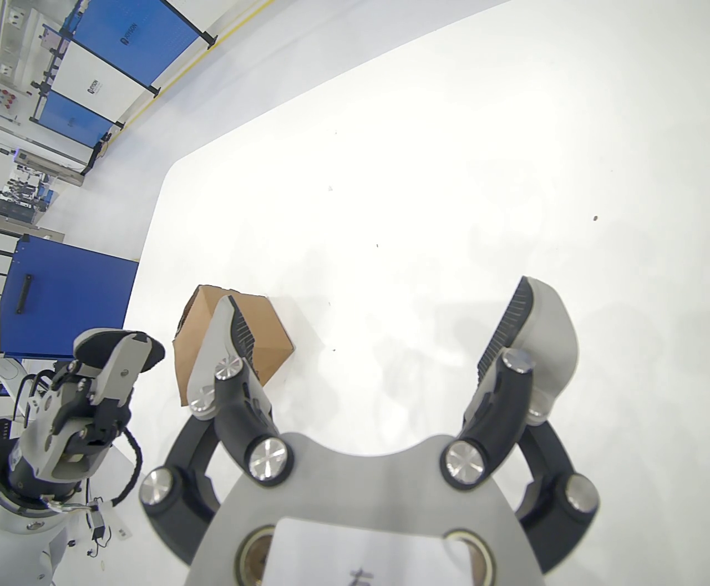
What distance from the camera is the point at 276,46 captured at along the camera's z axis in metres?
1.90

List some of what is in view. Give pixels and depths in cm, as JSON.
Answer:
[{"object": "carton", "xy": [271, 332], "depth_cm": 27.7}]

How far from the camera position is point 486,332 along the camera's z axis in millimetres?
198

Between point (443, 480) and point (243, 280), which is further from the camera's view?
point (243, 280)

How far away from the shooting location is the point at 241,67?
2.13m

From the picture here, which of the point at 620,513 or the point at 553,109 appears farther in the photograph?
the point at 553,109

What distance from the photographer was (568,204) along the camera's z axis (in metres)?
0.19

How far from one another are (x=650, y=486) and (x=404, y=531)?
18.9 centimetres

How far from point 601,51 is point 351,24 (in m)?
1.86

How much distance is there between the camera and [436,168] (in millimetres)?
251

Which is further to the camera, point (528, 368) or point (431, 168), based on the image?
point (431, 168)

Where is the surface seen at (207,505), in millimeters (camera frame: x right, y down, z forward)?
(-40, 57, 65)

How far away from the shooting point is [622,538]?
0.444 ft

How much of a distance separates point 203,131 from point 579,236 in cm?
280.7

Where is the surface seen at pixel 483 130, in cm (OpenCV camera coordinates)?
(10.9, -13.8, 23.7)

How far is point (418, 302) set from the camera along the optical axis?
9.05 inches

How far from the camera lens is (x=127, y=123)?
3.83 metres

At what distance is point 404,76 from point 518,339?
33.7cm
